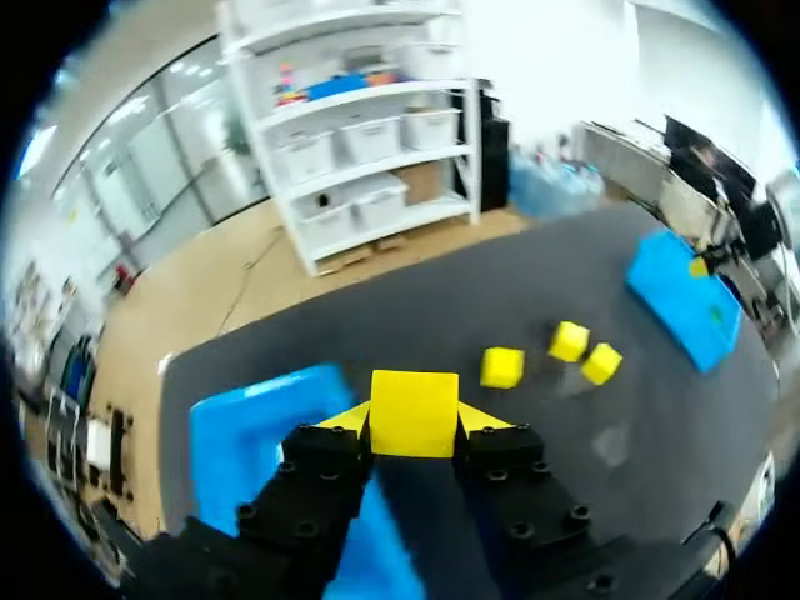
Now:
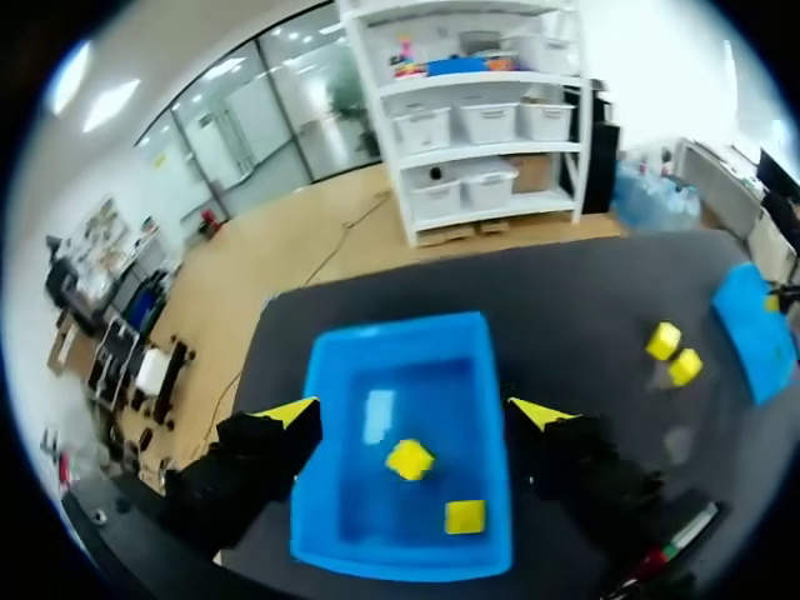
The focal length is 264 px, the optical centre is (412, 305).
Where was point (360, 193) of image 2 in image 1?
[259, 229]
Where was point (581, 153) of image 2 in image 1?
[472, 154]
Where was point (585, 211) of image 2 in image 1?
[483, 210]
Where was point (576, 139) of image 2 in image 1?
[465, 141]
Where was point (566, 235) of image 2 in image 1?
[467, 238]
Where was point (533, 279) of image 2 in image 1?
[397, 307]
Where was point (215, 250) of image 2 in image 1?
[133, 306]
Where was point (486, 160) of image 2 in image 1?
[374, 178]
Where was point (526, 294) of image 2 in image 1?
[390, 326]
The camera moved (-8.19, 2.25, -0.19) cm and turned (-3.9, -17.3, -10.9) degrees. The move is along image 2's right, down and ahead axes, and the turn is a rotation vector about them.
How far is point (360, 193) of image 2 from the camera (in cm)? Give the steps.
Same point in image 1: (259, 229)
Lens distortion: too large to triangulate
Depth ≈ 219.1 cm
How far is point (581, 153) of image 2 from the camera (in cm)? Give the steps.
Same point in image 1: (472, 154)
Lens distortion: too large to triangulate
Depth ≈ 107.0 cm
